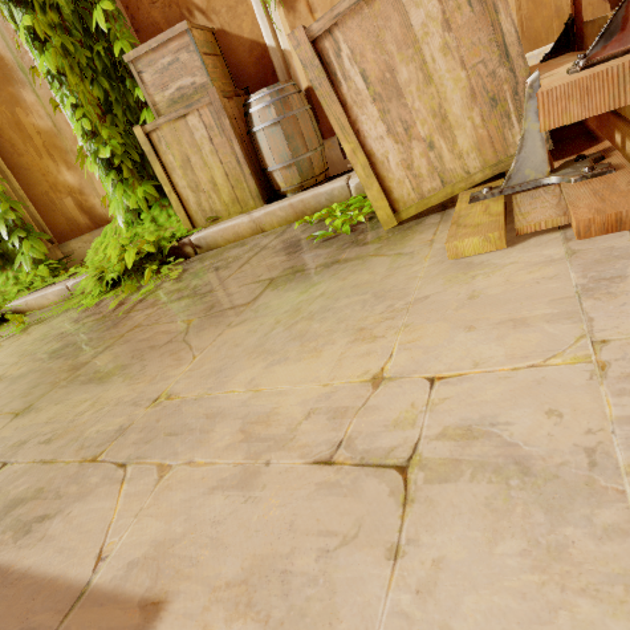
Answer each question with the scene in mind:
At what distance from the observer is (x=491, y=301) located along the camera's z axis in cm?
124

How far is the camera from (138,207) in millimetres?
4478

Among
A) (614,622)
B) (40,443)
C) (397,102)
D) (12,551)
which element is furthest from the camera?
(397,102)

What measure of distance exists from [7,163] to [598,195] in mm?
6032

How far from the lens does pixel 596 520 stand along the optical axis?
58 cm

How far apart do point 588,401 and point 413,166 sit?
1.66m

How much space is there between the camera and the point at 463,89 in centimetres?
198

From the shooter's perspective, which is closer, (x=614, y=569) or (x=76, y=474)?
(x=614, y=569)

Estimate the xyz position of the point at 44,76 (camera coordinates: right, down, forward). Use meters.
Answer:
(-2.51, -2.20, 4.25)

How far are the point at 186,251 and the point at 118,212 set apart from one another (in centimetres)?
118

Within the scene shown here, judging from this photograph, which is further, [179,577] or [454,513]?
[179,577]

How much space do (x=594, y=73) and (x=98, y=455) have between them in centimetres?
182

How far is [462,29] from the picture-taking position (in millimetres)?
1884

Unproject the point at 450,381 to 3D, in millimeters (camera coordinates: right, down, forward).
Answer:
(321, 161, 984)

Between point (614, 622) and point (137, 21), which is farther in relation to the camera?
point (137, 21)

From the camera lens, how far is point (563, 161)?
1.99 m

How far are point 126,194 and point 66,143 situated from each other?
1130 mm

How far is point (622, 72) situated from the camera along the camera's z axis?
1.20 meters

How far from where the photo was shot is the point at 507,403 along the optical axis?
0.85 m

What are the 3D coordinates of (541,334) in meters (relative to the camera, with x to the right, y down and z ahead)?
(0.55, 0.05, 1.01)

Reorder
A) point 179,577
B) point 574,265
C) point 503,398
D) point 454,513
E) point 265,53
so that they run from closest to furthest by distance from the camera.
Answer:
point 454,513 → point 179,577 → point 503,398 → point 574,265 → point 265,53

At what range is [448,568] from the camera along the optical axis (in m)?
0.59

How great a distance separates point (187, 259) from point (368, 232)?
2.06 m
